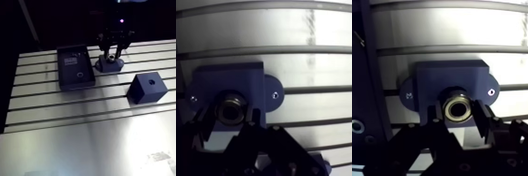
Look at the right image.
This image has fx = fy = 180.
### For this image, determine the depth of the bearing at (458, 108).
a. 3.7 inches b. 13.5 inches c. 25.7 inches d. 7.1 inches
d

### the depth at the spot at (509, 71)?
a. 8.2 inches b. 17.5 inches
a

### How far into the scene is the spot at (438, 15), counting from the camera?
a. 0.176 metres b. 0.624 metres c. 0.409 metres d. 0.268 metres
a

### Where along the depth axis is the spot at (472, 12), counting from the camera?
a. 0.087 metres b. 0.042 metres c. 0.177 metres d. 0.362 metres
c

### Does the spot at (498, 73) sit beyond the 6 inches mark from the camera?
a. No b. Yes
b

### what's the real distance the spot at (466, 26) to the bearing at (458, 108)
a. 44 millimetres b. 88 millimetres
b

